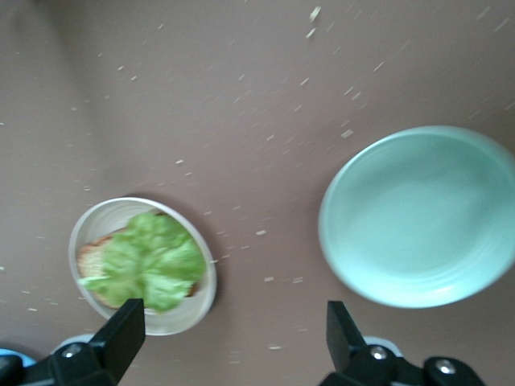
### gripper-frame offset to the mint green plate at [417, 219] (inches)? Use signs: + is right and down and forward.
(+7.3, -0.5, +7.0)

### Quick one: lateral offset from the jaws to the lettuce (inches)? Positive means right.
-4.9

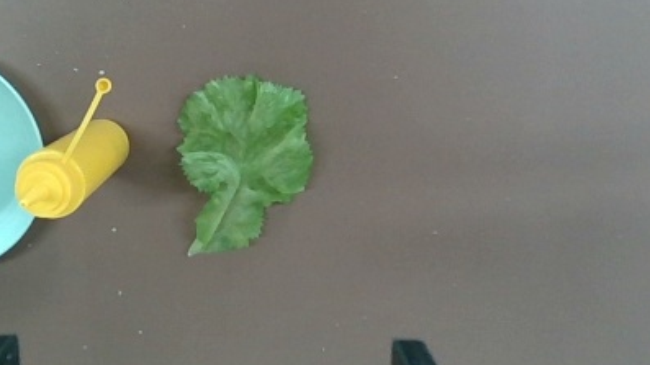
### gripper-frame offset to the yellow conical squeeze bottle (inches)? Positive means right and down and forward.
(-4.3, +0.0, +9.9)

### Quick one: lateral offset from the jaws to the green lettuce leaf (inches)? Count right as positive.
+0.3

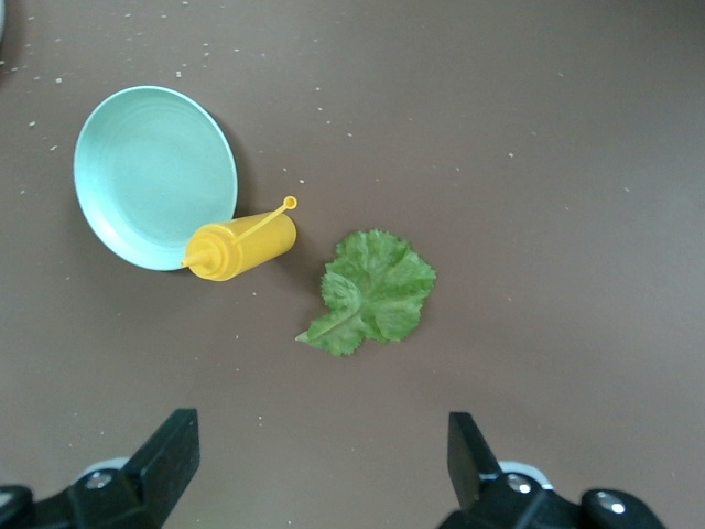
### gripper-frame offset to the yellow conical squeeze bottle (inches)? Count right and down and forward as positive.
(-3.5, -2.1, +6.8)

### Quick one: lateral offset from the jaws to the green lettuce leaf (inches)? Positive means right.
+1.4

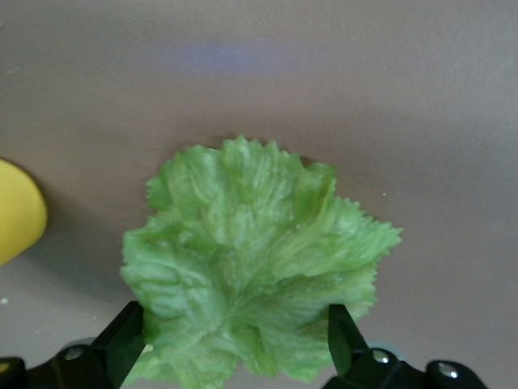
### gripper-frame offset to the yellow conical squeeze bottle (inches)? Positive means right and down and forward.
(-3.6, -2.3, -1.0)

